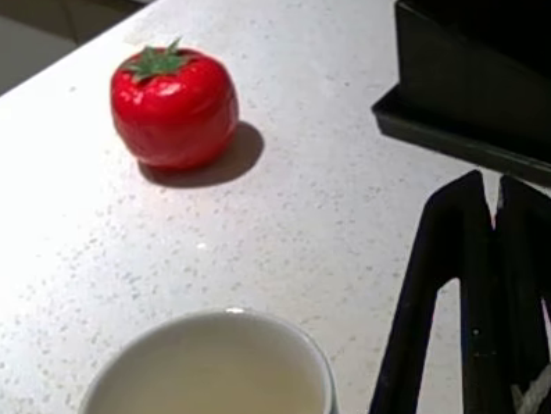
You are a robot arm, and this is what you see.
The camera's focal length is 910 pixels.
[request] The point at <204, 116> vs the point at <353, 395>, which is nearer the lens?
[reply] the point at <353, 395>
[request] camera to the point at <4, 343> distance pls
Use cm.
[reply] 50.3 centimeters
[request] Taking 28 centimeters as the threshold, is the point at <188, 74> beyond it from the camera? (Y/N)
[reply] Y
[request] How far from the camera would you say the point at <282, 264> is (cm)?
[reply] 51.1 centimeters
